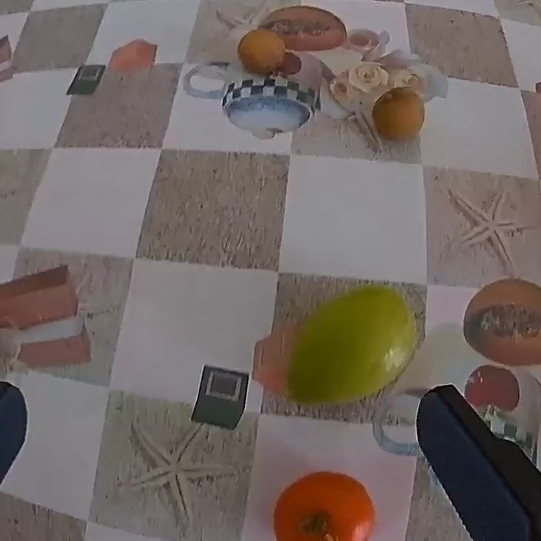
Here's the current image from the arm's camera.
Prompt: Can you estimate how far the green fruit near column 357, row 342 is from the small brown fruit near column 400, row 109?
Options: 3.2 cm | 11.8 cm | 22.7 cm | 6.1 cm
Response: 11.8 cm

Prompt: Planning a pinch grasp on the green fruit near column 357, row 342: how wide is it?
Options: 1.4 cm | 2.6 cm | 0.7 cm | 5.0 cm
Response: 5.0 cm

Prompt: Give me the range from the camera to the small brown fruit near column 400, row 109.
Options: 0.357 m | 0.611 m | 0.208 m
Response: 0.208 m

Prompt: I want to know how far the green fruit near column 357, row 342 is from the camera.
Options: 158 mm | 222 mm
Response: 158 mm

